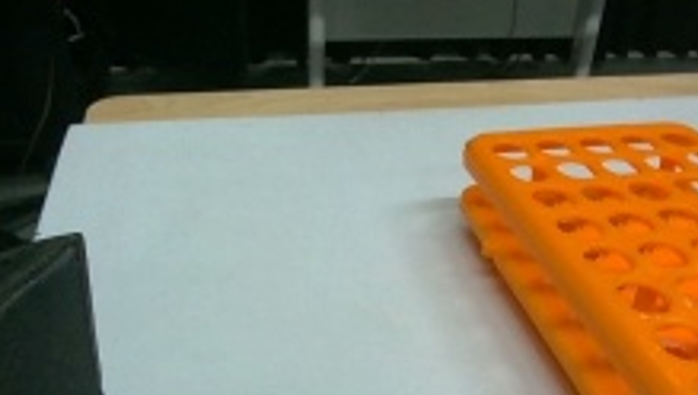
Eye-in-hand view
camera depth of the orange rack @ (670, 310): 22.0 centimetres
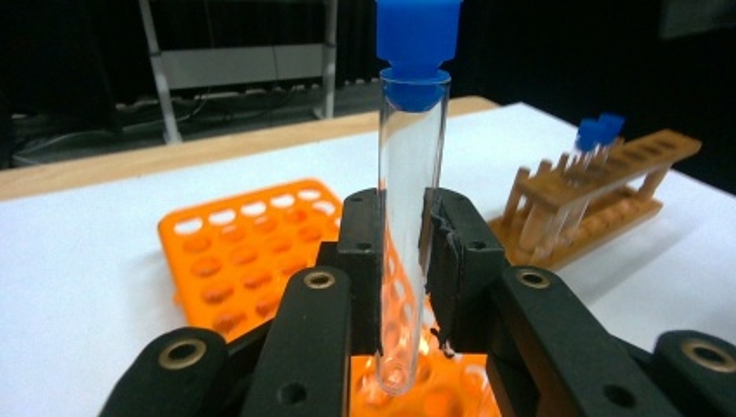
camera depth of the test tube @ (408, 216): 7.6 centimetres
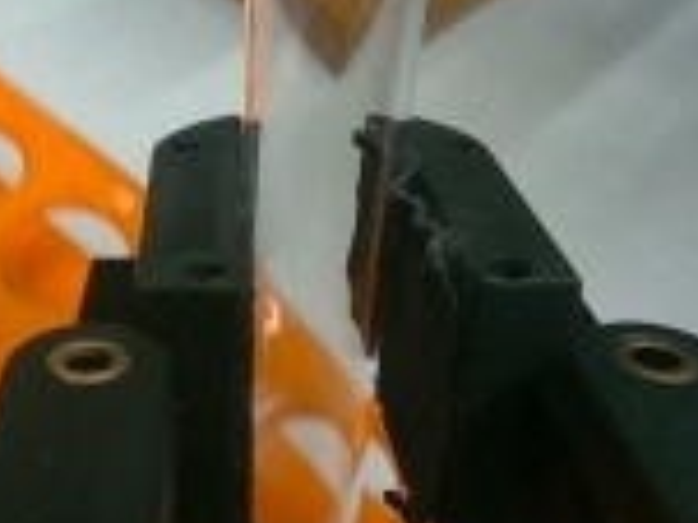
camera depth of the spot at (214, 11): 25.0 centimetres
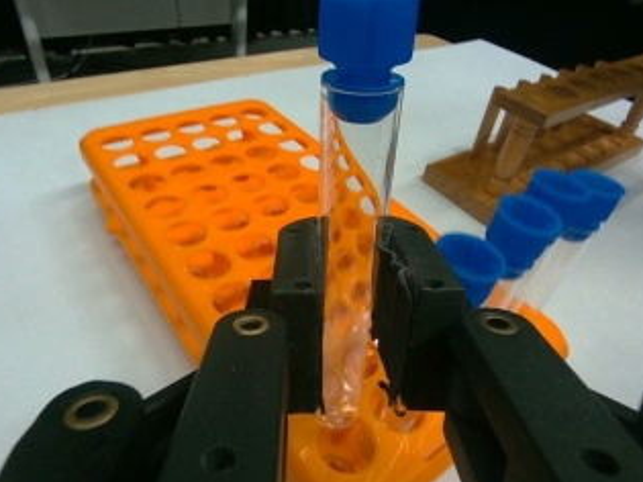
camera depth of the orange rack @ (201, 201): 21.9 centimetres
